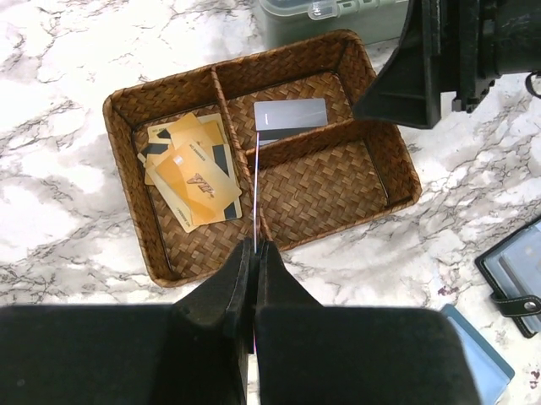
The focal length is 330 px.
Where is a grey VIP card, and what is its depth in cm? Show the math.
Position in the image: (284, 118)
Edges: (255, 124), (326, 114)
Size in pixels = sqrt((326 - 255)**2 + (124 - 114)**2) = 72 px
Physical size ~ 8.6 cm
Depth = focal length * physical size / size in pixels = 330 * 8.6 / 72 = 39.4 cm
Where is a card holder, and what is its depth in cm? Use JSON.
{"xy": [525, 305], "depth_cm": 34.5}
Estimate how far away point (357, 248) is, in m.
0.38
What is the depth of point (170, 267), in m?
0.36
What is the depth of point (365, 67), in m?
0.34
